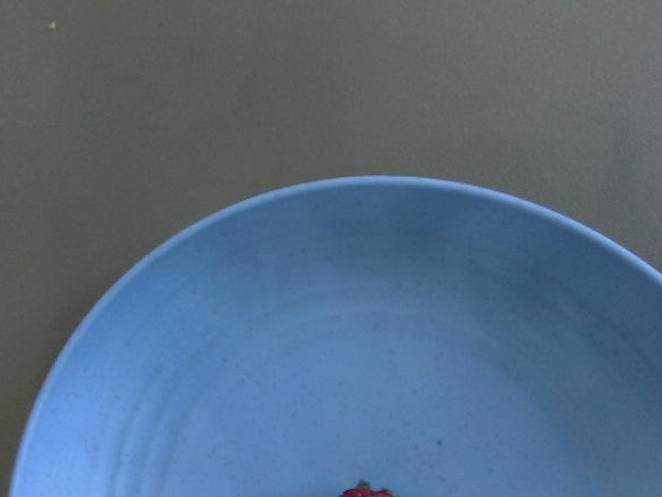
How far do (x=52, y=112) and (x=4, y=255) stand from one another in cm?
6.0

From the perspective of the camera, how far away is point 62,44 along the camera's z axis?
8.21 inches

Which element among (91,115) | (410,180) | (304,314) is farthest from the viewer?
(91,115)

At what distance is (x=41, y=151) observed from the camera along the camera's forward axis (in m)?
0.206

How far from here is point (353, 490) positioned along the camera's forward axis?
14.8cm

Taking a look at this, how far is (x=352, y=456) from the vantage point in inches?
6.75

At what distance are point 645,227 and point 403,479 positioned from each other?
11.1 centimetres

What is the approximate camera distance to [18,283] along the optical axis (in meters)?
0.203

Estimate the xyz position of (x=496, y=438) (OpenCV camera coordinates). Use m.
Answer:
(0.052, 0.060, 0.166)

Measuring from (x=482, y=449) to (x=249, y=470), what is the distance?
76 mm

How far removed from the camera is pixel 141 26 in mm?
203

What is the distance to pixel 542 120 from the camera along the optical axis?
178 mm

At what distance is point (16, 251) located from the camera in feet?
0.671

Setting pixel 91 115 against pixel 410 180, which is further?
pixel 91 115

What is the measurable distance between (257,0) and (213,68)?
0.097 ft

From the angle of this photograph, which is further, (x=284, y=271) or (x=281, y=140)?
(x=281, y=140)

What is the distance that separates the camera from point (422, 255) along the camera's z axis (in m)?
0.167

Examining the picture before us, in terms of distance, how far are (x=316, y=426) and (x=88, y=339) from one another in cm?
7.7

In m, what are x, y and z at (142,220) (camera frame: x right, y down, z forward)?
(-0.071, -0.011, 0.197)

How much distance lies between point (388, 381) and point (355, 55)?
114 millimetres

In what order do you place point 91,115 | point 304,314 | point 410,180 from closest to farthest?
1. point 410,180
2. point 304,314
3. point 91,115

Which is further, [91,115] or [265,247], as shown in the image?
[91,115]

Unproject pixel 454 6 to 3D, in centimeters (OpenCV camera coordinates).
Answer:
(4.2, -8.4, 18.5)
